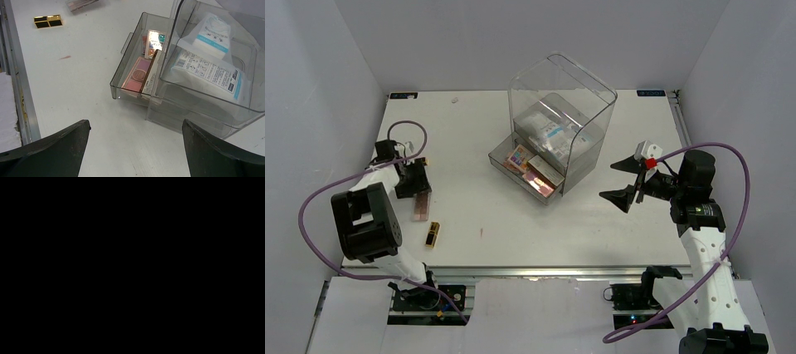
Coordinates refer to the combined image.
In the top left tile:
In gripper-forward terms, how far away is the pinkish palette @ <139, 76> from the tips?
214 mm.
